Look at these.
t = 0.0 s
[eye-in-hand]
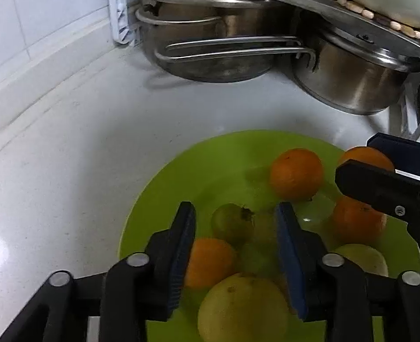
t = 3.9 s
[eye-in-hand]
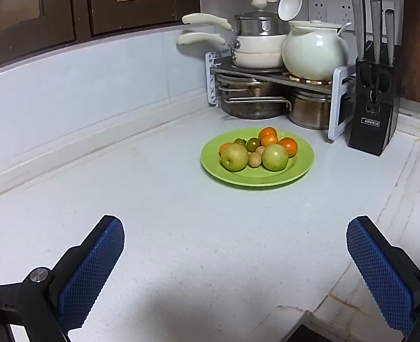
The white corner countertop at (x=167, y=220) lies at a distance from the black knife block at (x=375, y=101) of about 44.9 centimetres.
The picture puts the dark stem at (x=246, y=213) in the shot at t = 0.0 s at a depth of 17.4 centimetres.
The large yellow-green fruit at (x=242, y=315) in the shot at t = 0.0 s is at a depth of 11.6 centimetres.
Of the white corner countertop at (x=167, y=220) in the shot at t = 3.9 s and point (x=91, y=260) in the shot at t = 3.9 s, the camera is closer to point (x=91, y=260) in the shot at t = 3.9 s.
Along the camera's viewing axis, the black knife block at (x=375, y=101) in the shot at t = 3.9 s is 45.6 centimetres out.
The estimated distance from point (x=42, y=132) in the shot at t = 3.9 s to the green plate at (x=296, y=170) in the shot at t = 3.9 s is 54.3 centimetres.
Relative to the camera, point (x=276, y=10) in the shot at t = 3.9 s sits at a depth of 61.0 centimetres.
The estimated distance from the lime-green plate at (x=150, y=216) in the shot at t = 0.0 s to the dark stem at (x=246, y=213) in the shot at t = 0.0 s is 6.4 centimetres.
